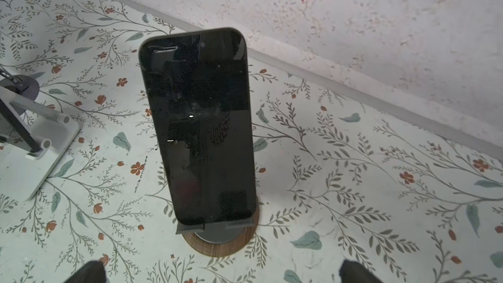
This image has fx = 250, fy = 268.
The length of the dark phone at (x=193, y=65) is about 149 millimeters.
